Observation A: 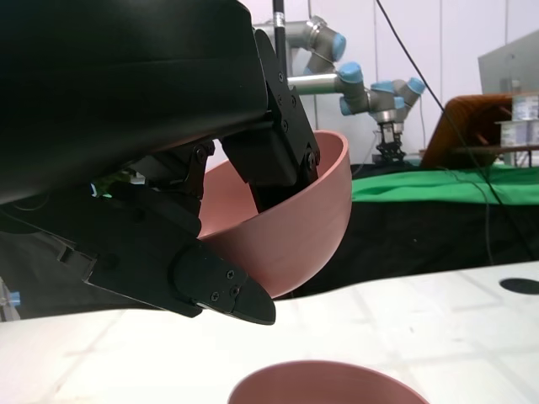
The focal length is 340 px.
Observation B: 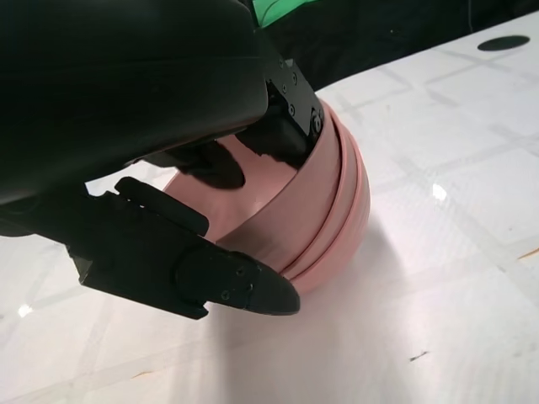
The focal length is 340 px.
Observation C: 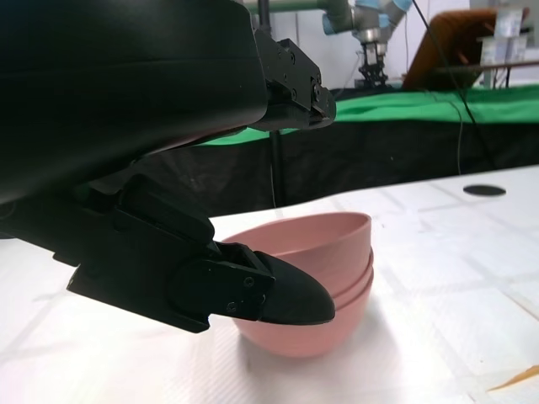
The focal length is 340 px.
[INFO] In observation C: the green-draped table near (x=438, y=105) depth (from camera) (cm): 76.4
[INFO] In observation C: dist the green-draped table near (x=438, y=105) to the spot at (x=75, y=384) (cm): 82.1
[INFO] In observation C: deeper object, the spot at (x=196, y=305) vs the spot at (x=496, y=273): spot at (x=496, y=273)
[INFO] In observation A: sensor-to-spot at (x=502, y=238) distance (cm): 72.4
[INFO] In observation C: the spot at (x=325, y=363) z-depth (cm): 24.2
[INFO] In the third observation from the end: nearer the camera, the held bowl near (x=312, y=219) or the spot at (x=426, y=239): held bowl near (x=312, y=219)
